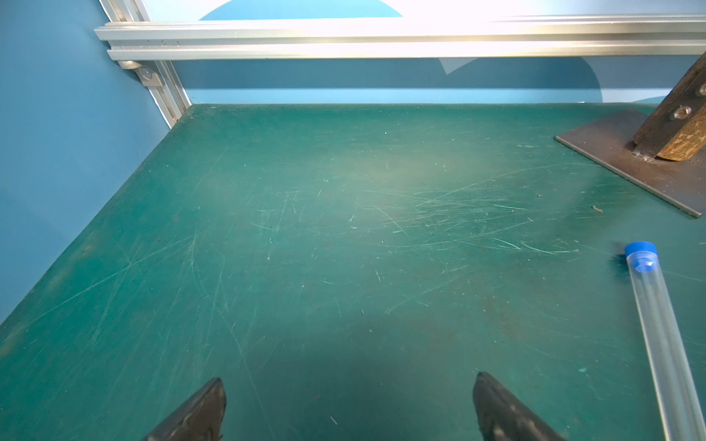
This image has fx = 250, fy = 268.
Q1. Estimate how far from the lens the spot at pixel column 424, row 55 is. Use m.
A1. 0.30 meters

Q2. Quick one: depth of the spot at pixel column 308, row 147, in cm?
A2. 28 centimeters

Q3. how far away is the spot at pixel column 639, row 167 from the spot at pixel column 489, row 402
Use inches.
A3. 13 inches

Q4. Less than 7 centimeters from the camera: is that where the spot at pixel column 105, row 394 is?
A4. no

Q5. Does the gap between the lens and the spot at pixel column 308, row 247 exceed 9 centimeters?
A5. yes

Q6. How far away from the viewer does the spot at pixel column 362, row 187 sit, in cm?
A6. 24 centimeters

